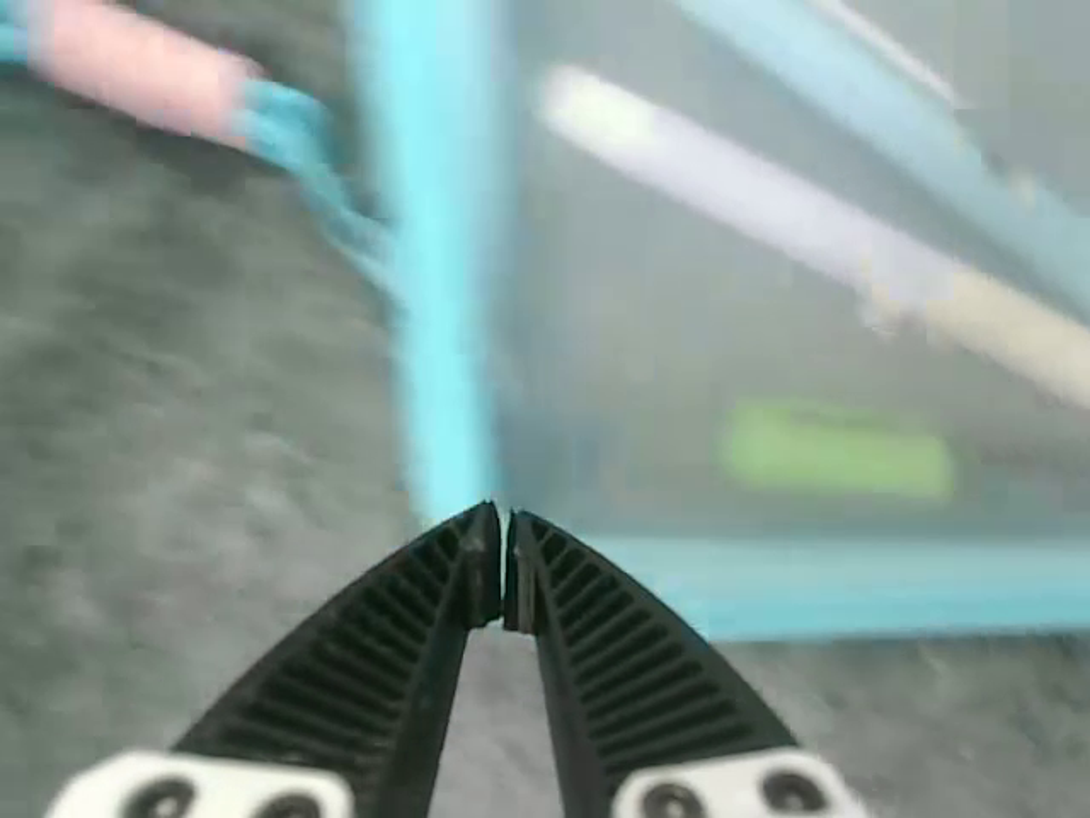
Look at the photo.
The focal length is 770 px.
Operator: From this photo, how wide is the green label?
Robot: ~0.018 meters
Operator: The green label length?
Robot: ~0.048 meters
Operator: How far do you reckon the green label at pixel (835,450) is from the pale pen at pixel (767,205)?
Robot: ~0.050 meters
